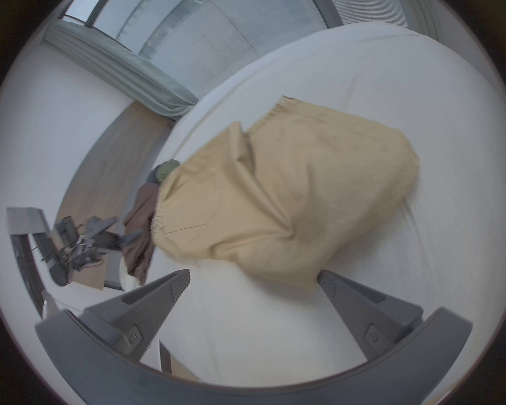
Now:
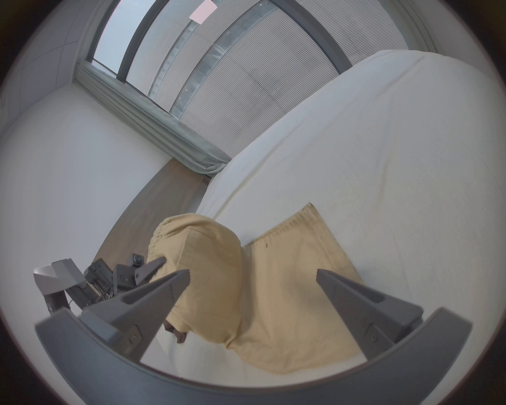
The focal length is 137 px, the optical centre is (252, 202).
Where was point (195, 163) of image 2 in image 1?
[159, 104]
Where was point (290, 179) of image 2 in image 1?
[258, 97]
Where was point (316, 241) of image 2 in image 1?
[278, 136]
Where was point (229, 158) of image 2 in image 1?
[196, 99]
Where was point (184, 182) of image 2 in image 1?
[146, 125]
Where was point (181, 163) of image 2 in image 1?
[144, 105]
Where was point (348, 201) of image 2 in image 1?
[314, 102]
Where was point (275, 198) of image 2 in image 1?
[240, 115]
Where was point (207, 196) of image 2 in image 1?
[171, 138]
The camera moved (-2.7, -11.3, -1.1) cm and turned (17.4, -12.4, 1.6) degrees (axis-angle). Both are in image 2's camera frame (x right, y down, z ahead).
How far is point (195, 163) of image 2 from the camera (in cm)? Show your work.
Same point in image 1: (159, 104)
Lens distortion: too large to triangulate
Estimated depth ≈ 123.3 cm
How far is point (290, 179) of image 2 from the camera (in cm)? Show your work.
Same point in image 1: (258, 97)
Lens distortion: too large to triangulate
Estimated depth ≈ 39.1 cm
